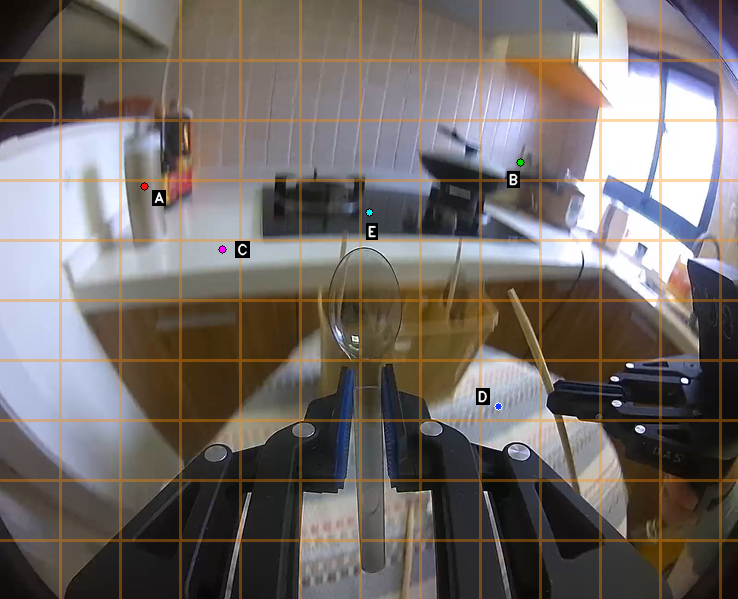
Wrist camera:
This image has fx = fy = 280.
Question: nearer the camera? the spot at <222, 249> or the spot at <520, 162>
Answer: spot at <222, 249>

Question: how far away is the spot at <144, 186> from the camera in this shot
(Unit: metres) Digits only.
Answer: 0.322

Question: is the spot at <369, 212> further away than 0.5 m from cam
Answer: yes

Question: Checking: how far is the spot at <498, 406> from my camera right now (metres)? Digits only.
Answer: 0.370

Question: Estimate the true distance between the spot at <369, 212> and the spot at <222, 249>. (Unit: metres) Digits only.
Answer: 0.346

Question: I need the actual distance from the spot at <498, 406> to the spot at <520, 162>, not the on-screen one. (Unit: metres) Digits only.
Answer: 1.208

